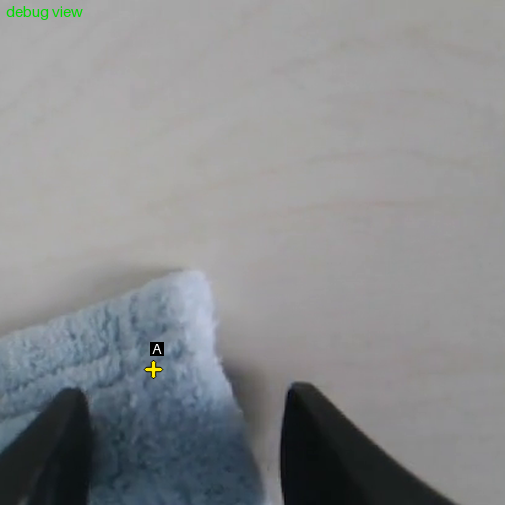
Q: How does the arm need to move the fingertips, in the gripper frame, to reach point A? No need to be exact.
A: 1 cm left; 1 cm up; 1 cm forward
